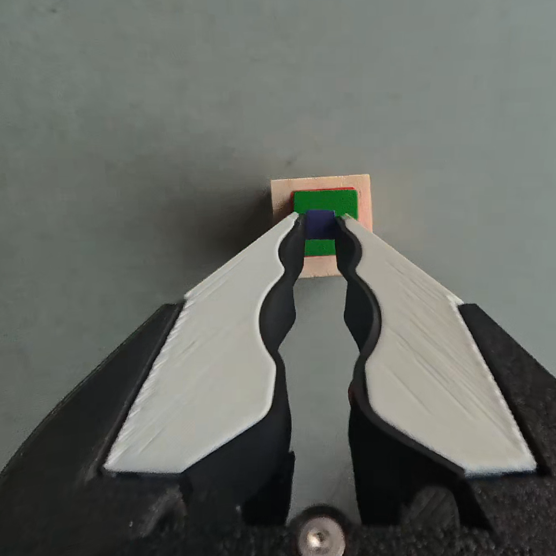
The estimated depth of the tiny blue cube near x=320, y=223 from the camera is 6.0 inches.
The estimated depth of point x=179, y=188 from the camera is 10.7 inches.
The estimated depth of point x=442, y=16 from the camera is 9.6 inches.
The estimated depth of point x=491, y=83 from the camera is 9.7 inches.
